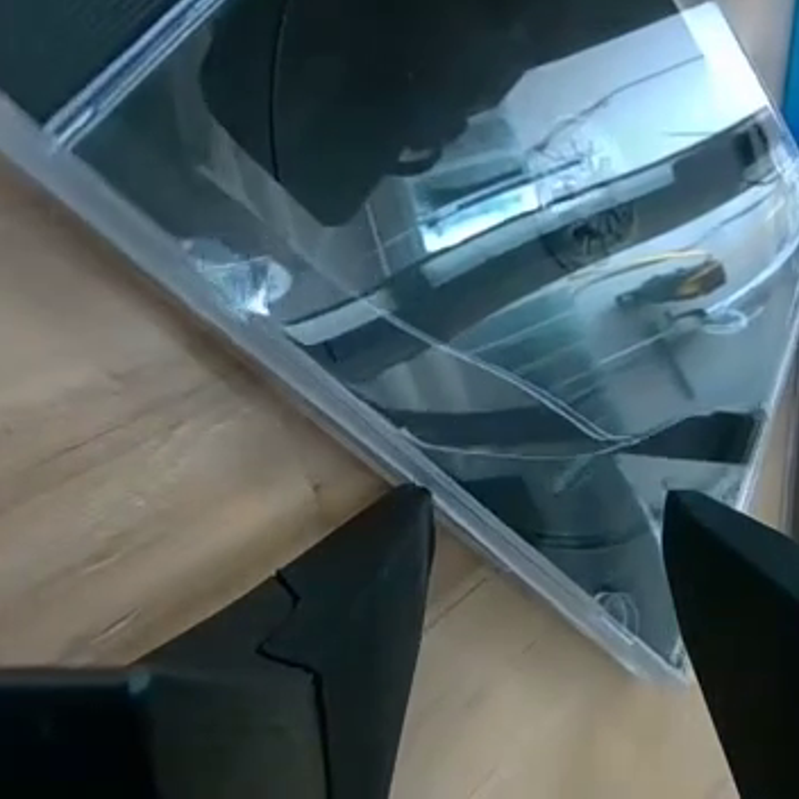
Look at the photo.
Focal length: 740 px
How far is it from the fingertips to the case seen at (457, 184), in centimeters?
It's 5.1 cm.

